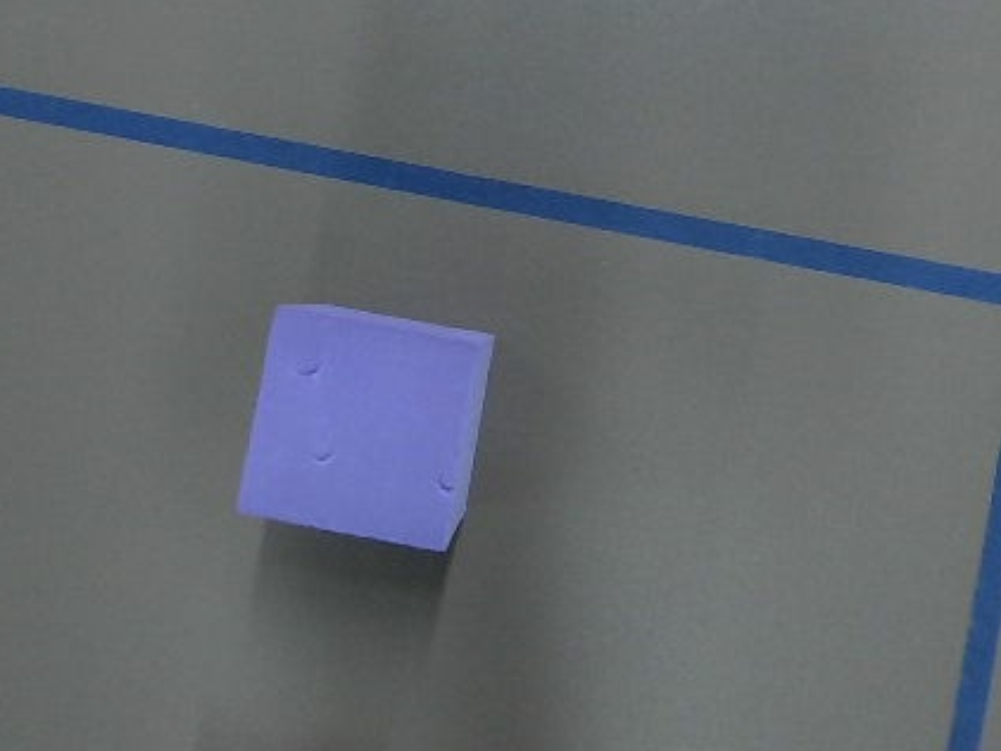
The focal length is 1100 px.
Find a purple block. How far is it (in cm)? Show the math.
Pixel: (367, 424)
Opposite edges: (258, 404), (473, 444)
Size in the image = √((473 - 258)² + (444 - 404)²) = 219 px
Real size ≈ 6.3 cm
Distance = focal length · real size / size in the image = 1100 · 6.3 / 219 = 31.6 cm
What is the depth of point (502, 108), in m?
0.377
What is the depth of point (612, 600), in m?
0.363
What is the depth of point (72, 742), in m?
0.371
